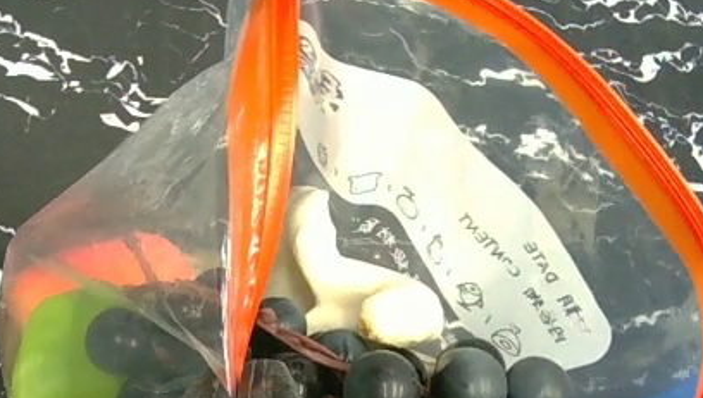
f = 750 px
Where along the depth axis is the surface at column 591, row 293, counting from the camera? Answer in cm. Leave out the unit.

19.6

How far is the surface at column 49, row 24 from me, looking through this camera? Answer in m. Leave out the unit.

0.413

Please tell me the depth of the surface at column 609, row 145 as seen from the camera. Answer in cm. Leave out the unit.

17.7

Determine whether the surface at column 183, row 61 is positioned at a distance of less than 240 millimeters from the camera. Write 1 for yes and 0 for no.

0

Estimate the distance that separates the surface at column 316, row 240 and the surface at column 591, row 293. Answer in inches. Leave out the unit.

2.8

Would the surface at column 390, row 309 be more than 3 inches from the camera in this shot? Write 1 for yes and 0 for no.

1

